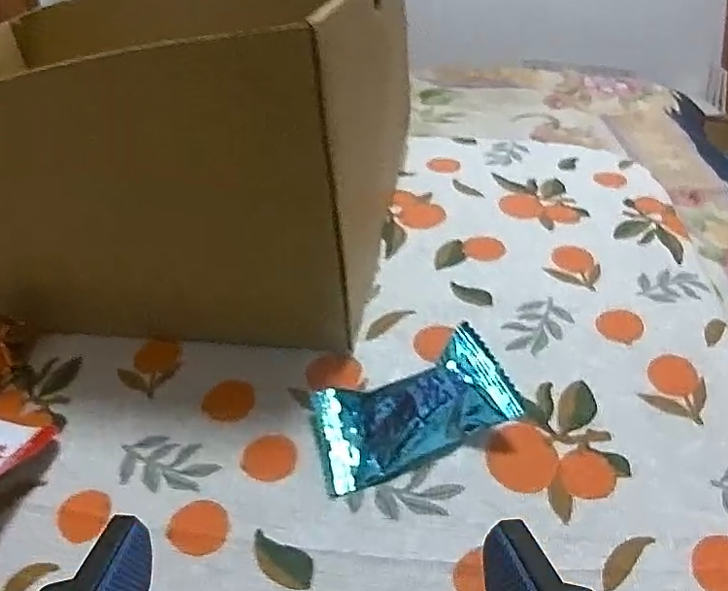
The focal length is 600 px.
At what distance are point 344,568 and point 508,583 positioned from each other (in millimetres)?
71

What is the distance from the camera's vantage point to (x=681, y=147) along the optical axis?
102.8cm

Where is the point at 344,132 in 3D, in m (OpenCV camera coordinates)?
(-0.006, -0.053, 0.188)

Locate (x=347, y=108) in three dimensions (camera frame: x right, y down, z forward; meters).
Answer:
(-0.005, -0.063, 0.193)

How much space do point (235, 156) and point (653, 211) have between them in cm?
22.9

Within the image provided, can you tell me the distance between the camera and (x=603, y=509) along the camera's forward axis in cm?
16.4

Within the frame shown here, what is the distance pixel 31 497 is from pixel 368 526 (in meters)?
0.119

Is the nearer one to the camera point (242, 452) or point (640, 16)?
point (242, 452)

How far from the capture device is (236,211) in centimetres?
19.2

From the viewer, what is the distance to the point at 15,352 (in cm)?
23.0

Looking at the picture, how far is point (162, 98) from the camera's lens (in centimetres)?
16.8

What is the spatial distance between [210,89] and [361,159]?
0.233 feet

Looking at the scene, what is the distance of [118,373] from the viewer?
0.227 metres

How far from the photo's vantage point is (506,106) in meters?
1.194

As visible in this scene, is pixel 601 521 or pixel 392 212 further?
pixel 392 212

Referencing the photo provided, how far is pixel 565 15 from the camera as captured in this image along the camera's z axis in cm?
185.0

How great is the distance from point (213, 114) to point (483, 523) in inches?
5.74

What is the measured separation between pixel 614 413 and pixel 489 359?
0.165 ft

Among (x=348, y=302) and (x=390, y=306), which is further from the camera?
(x=390, y=306)

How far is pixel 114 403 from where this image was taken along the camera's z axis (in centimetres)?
21.4

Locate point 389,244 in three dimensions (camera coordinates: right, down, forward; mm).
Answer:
(12, -25, 288)

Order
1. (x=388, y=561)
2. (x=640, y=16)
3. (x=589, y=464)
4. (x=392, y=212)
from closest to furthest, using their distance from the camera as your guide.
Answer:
1. (x=388, y=561)
2. (x=589, y=464)
3. (x=392, y=212)
4. (x=640, y=16)

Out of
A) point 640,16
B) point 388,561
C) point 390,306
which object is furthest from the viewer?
point 640,16
